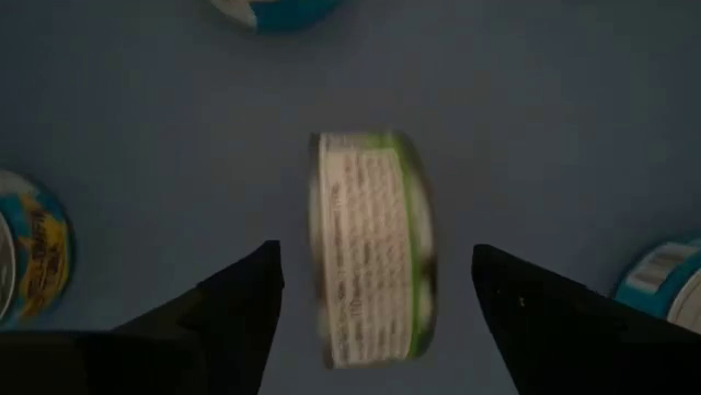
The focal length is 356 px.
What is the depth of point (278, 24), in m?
0.165
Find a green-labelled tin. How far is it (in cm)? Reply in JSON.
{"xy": [372, 247], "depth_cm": 9.4}
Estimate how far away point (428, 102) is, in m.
0.177
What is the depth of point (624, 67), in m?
0.178
